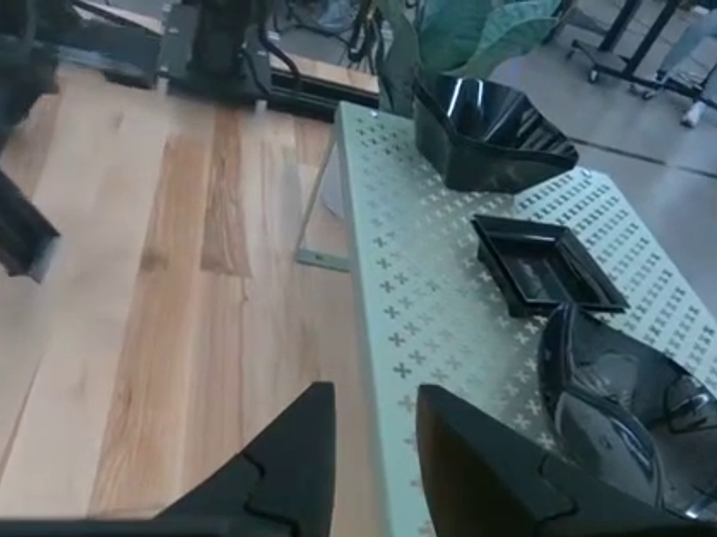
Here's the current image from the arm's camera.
<question>If the small square black plate seen at 534,255 were shoved to the right across the picture, would it head toward the middle or the edge?</question>
<answer>The edge.</answer>
<question>Which direction, left or right, would you tug the small square black plate seen at 534,255 to get it farther from the middle of the image?</question>
<answer>Right.</answer>
